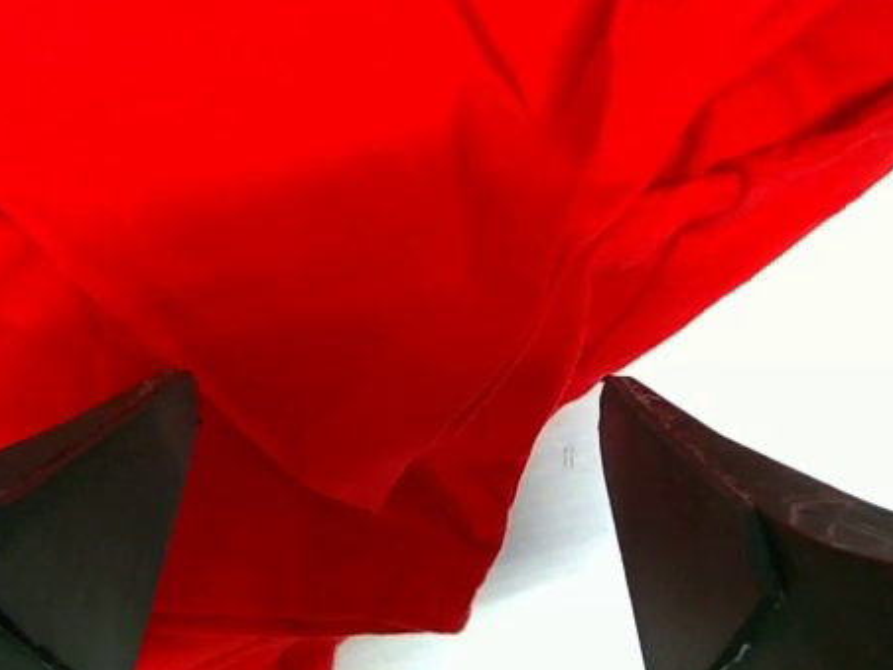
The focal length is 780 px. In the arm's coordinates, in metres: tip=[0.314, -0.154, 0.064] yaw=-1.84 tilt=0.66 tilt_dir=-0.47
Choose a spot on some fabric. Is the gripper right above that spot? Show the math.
Fabric: pixel (377, 129)
Where the gripper would land: (377, 341)
Gap right in the image ≈ 0.001 m
Gap up in the image ≈ 0.048 m
Image right, in the arm's axes = (cos(yaw), sin(yaw)) = (cos(-1.84), sin(-1.84)) = (-0.266, -0.964)
Image up, in the arm's axes = (-sin(yaw), cos(yaw)) = (0.964, -0.266)
Move = gap right × image right + gap up × image up = 0.001 × (-0.266, -0.964) + 0.048 × (0.964, -0.266) = (0.046, -0.014) m
New position = tip + move = (0.314, -0.154) + (0.046, -0.014) = (0.360, -0.168) m
Length of the move = √(0.046² + (-0.014)²) = 0.048 m
Lined up (within 0.02 m)? 0.048 ≥ 0.02, so no
